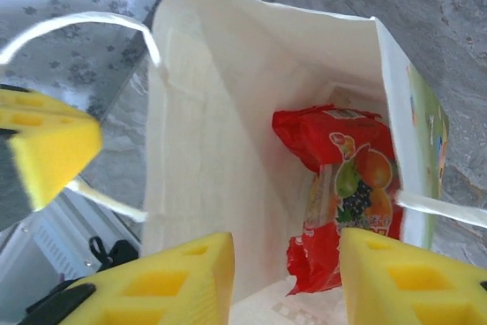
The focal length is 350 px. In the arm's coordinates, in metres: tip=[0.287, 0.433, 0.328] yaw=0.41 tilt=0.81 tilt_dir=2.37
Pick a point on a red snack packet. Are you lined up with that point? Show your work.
Red snack packet: at (344, 144)
Spot straight below the gripper: (388, 225)
Offset right in the picture ≈ -0.024 m
Offset up in the picture ≈ 0.067 m
Picture right, in the arm's axes = (cos(yaw), sin(yaw)) = (cos(0.41), sin(0.41)) = (0.917, 0.399)
Picture up, in the arm's axes = (-sin(yaw), cos(yaw)) = (-0.399, 0.917)
Move = offset right · picture right + offset up · picture up = -0.024 · (0.917, 0.399) + 0.067 · (-0.399, 0.917) = (-0.049, 0.052) m
Goal = tip + move = (0.287, 0.433) + (-0.049, 0.052) = (0.238, 0.485) m
Length of the move = √((-0.049)² + 0.052²) = 0.071 m
Lined up (within 0.02 m)? 0.071 ≥ 0.02, so no
